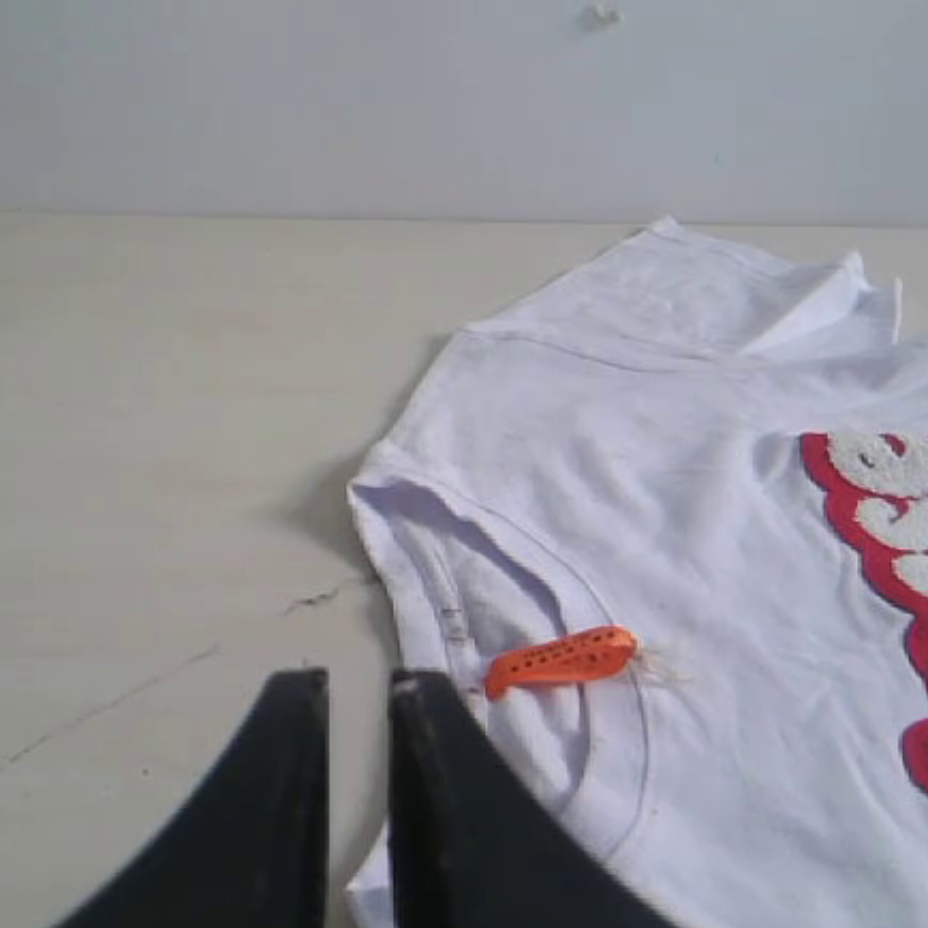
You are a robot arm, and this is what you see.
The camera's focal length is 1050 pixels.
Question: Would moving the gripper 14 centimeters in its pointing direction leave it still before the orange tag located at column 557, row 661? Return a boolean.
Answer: True

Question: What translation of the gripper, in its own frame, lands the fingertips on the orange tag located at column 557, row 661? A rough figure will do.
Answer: It's 6 centimeters to the right, 11 centimeters down and 20 centimeters forward.

